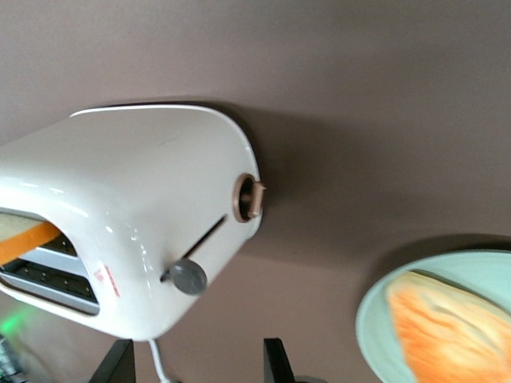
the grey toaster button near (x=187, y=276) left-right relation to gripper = left
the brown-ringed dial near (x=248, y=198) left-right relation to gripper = right
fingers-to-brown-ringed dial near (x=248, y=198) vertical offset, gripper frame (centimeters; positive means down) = -5.1
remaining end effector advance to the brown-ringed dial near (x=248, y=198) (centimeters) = 14.0
